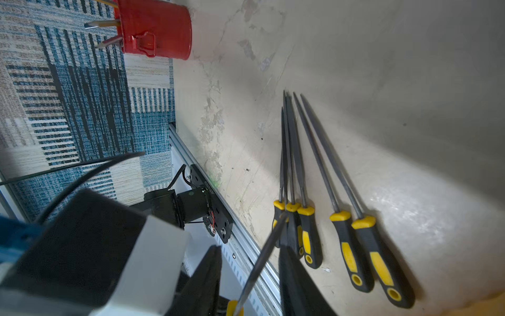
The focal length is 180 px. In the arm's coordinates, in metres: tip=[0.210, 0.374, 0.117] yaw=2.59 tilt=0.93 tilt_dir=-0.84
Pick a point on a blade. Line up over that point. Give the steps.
Blade: pixel (293, 133)
Where the gripper would land: (347, 199)
Error right in the picture ≈ -0.061 m
Error up in the picture ≈ 0.051 m
Picture right, in the arm's axes = (cos(yaw), sin(yaw)) = (cos(2.59), sin(2.59)) = (-0.852, 0.524)
Picture up, in the arm's axes = (-sin(yaw), cos(yaw)) = (-0.524, -0.852)
Move = error right × picture right + error up × picture up = -0.061 × (-0.852, 0.524) + 0.051 × (-0.524, -0.852) = (0.025, -0.075) m
New position = tip + move = (0.210, 0.374) + (0.025, -0.075) = (0.235, 0.299) m
Distance to move = √(0.025² + (-0.075)²) = 0.079 m
Already lined up (within 0.02 m)? 0.079 ≥ 0.02, so no
